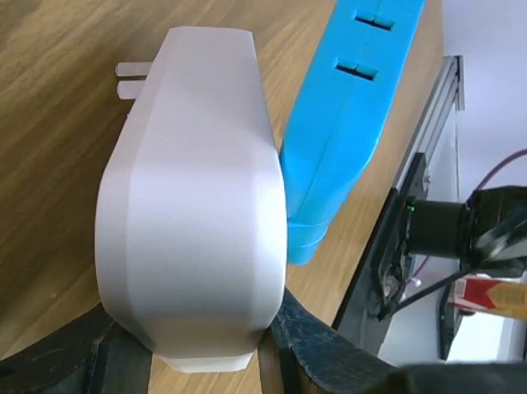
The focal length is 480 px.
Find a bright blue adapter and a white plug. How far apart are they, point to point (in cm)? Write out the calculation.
Bright blue adapter: pixel (344, 102), depth ≈ 8.5 cm
White plug: pixel (190, 232), depth ≈ 8.5 cm
Difference across the image ≈ 3.6 cm
Depth difference = 8.5 − 8.5 = 0.0 cm
Total distance = √(difference across the image² + depth difference²) = √(3.6² + 0.0²) = 3.6 cm
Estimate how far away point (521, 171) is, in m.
0.768
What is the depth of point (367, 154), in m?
0.083
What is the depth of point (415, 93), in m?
0.545
